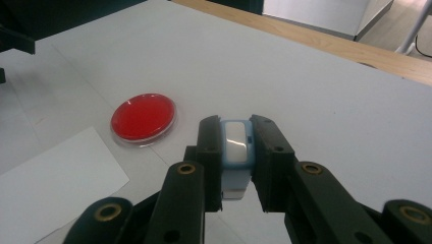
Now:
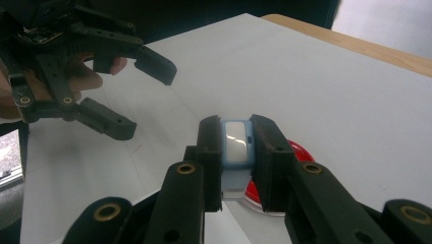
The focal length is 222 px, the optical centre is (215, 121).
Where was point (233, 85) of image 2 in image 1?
[131, 61]
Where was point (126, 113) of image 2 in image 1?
[32, 96]
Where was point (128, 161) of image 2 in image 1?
[31, 132]
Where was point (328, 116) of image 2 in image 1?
[201, 75]
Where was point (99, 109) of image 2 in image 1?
moved
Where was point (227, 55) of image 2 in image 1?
[131, 36]
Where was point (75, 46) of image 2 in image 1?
out of view
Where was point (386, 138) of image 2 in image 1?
[237, 85]
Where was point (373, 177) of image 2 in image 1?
[219, 112]
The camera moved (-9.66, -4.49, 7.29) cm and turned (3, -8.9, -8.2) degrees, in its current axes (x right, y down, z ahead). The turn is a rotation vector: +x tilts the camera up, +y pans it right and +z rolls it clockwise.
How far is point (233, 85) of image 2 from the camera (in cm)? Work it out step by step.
In image 1: (131, 61)
Lens distortion: small
Corrected for the turn = (131, 61) rotated by (-3, 8.9, 8.2) degrees = (177, 67)
Parallax in x = 177 - 233 = -56 px
Pixels from centre = 177 - 215 = -38 px
Depth = (focal length * move right - pixels from centre * move ahead) / parallax = (222 * (-9.66) - (-38) * 7.29) / (-56) = (-2144.52 - (-277.02)) / (-56) = -1867.5 / (-56) = 33.3 cm
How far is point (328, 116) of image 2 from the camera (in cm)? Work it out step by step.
In image 1: (201, 75)
Lens distortion: small
Corrected for the turn = (201, 75) rotated by (-3, 8.9, 8.2) degrees = (241, 88)
Parallax in x = 241 - 328 = -87 px
Pixels from centre = 241 - 215 = 26 px
Depth = (focal length * move right - pixels from centre * move ahead) / parallax = (222 * (-9.66) - 26 * 7.29) / (-87) = (-2144.52 - 189.54) / (-87) = -2334.06 / (-87) = 26.8 cm
